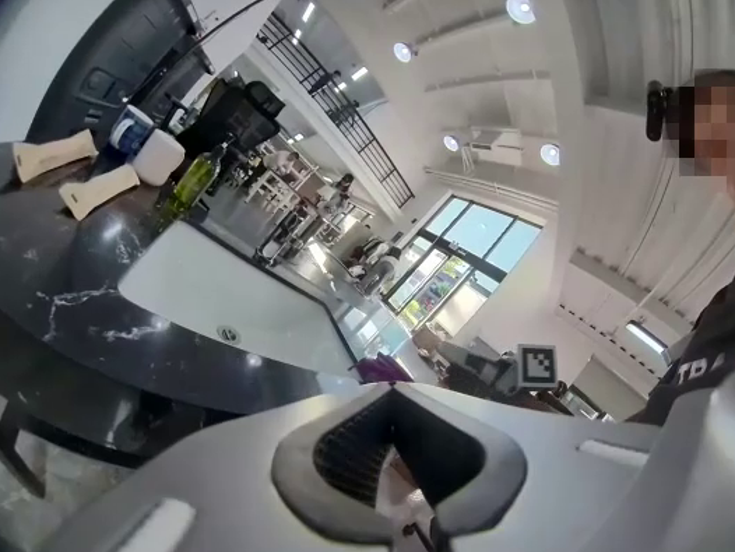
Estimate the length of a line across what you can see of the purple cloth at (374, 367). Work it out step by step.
Physical size: about 10.8 cm
Edge pixels: (355, 367), (403, 367)
Size in pixels = 403 - 355 = 48 px
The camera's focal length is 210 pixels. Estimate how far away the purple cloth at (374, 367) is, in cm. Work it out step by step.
Distance = focal length * physical size / size in pixels = 210 * 10.8 / 48 = 47.2 cm
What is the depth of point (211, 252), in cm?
36.5
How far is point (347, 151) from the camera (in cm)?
483.8
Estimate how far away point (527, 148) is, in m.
3.73
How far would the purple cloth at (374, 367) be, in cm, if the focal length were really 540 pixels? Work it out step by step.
Distance = focal length * physical size / size in pixels = 540 * 10.8 / 48 = 121.5 cm
